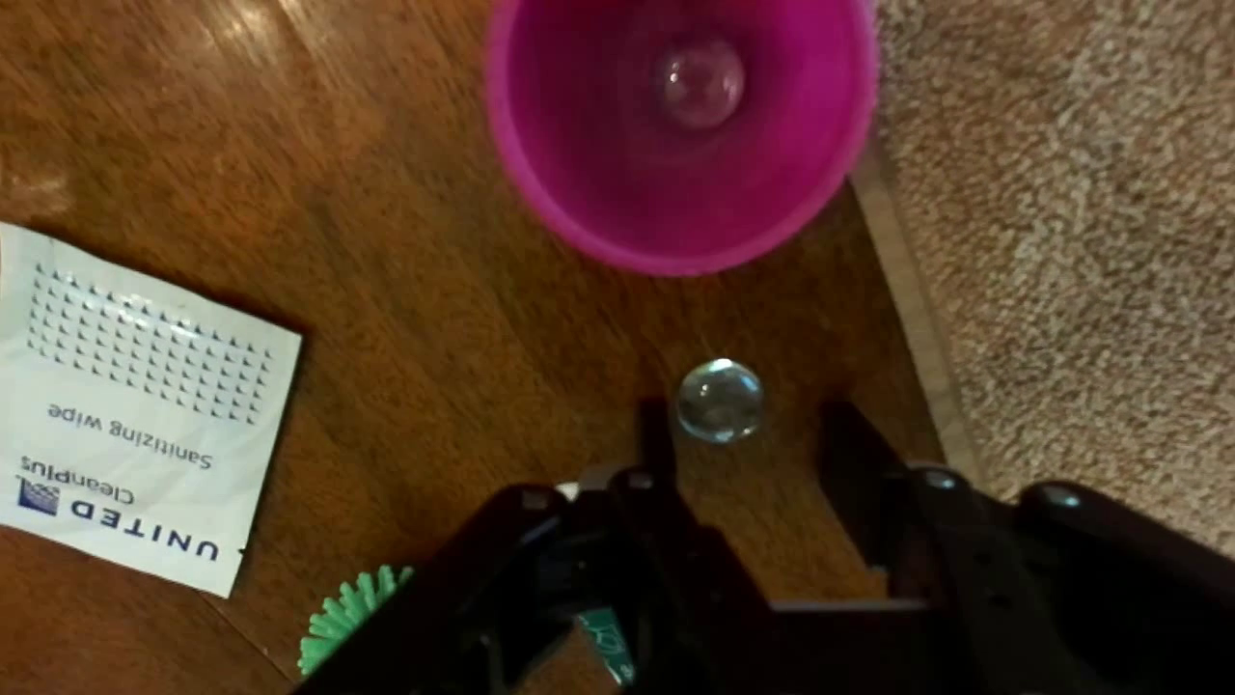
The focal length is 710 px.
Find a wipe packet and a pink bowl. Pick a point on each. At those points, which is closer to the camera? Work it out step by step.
Wipe packet: pixel (145, 414), depth ≈ 16.5 cm
Pink bowl: pixel (676, 218), depth ≈ 13.1 cm
Depths: 13.1 < 16.5
Closer: pink bowl
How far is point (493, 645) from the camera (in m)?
0.097
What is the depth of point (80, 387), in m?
0.163
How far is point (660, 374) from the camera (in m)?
0.163
